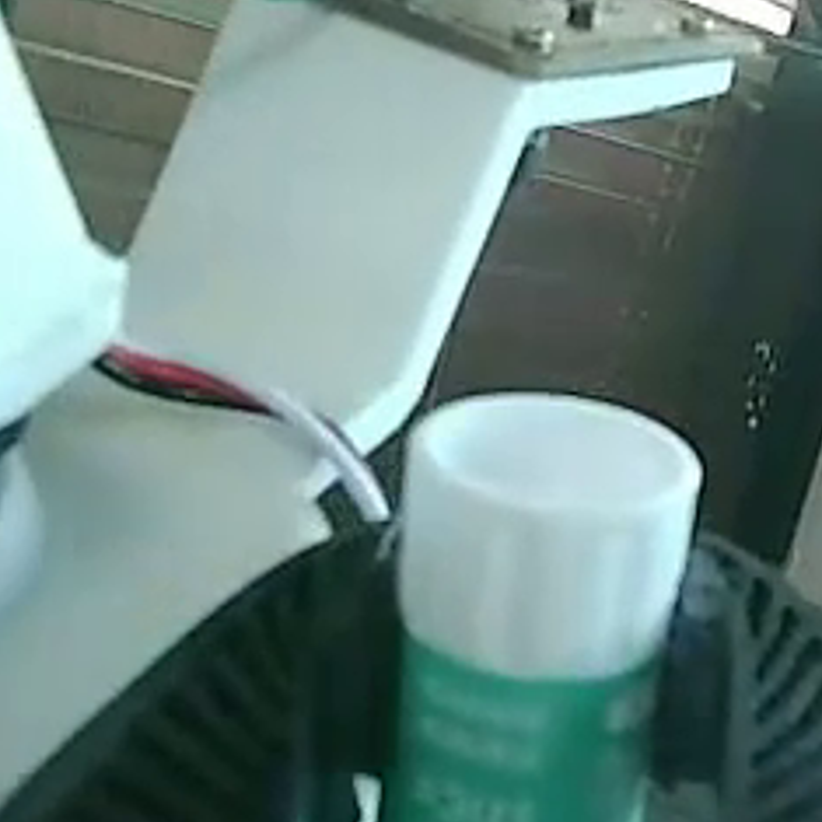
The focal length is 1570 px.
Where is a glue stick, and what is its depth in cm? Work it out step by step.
Pixel: (519, 778)
Opposite edges: (395, 742), (648, 775)
Apparent size = √((648 − 395)² + (775 − 742)²) = 255 px
Physical size ≈ 1.9 cm
Depth = focal length × physical size / apparent size = 1570 × 1.9 / 255 = 11.7 cm
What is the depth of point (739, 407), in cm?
74.7
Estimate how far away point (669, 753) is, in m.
0.118
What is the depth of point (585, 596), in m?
0.109
